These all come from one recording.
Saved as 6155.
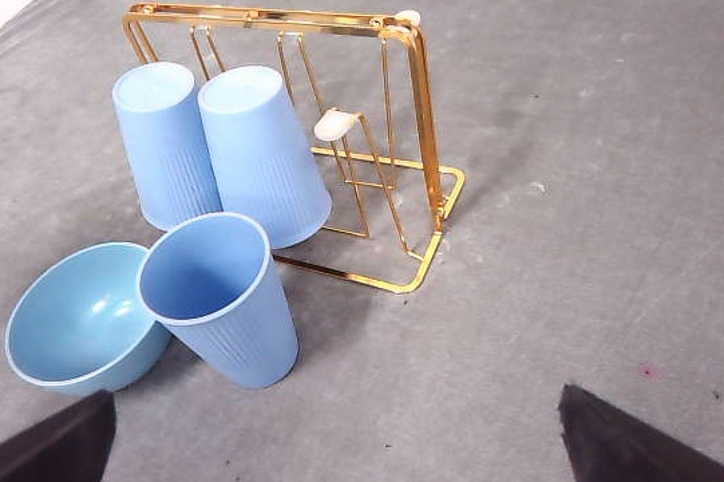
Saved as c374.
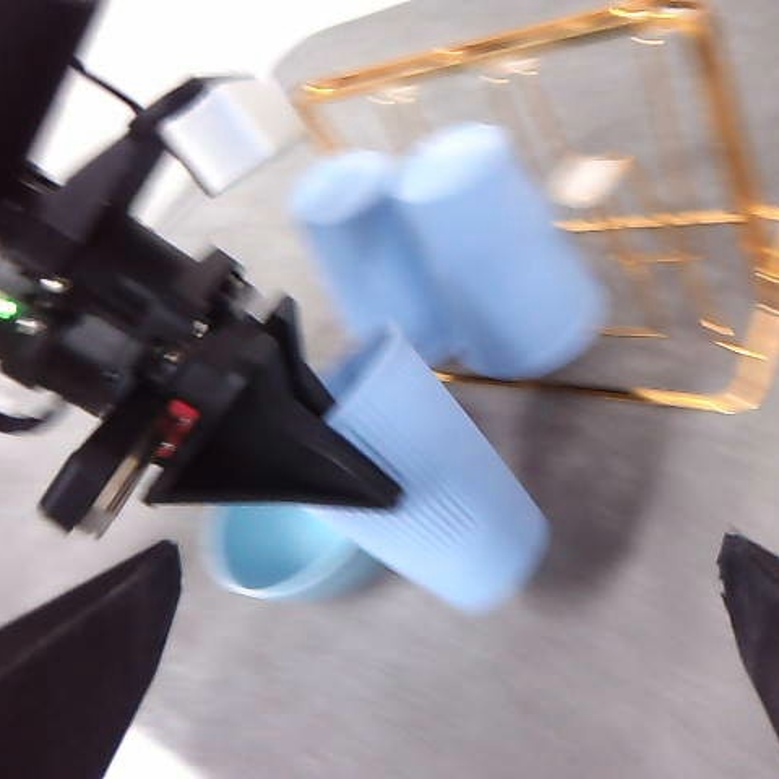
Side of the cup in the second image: right.
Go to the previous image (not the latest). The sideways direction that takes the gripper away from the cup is right.
